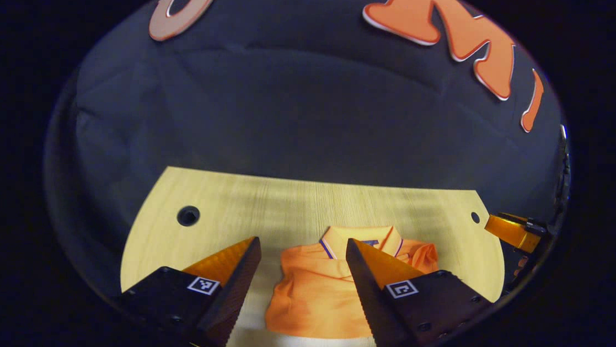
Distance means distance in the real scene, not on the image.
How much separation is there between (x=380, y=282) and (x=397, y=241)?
0.239 m

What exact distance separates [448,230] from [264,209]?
0.428 metres

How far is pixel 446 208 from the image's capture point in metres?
0.360

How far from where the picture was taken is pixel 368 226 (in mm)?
301

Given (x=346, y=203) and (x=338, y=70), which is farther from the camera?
(x=346, y=203)

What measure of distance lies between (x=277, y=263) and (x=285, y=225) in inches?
2.96

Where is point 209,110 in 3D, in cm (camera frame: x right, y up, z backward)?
(-15.1, 11.1, -22.6)

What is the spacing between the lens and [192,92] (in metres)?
0.197

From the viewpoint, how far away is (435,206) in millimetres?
356

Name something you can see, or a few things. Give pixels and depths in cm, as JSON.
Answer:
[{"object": "orange shirt", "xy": [320, 289], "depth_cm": 20.0}]

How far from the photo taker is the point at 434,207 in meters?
0.354

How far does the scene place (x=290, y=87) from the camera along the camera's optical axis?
0.201m

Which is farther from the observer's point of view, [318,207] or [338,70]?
[318,207]

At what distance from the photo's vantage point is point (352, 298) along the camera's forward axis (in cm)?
19.0

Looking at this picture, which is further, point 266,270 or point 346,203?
point 346,203

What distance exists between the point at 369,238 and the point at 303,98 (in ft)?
0.897

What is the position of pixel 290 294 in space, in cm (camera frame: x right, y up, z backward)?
(-2.3, -19.2, -19.1)

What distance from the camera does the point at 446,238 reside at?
287 millimetres
